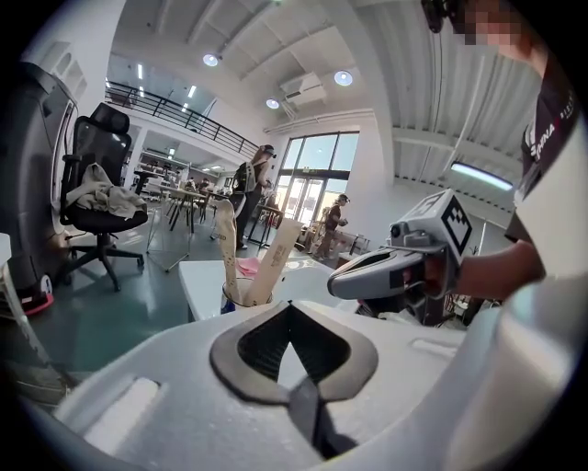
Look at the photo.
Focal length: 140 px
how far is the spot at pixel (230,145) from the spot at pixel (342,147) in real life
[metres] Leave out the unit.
4.41
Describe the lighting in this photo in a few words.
Bright indoor light with daylight from windows
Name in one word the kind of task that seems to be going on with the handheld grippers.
Manipulation
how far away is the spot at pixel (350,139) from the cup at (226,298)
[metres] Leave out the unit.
5.55
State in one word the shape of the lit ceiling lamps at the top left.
Round
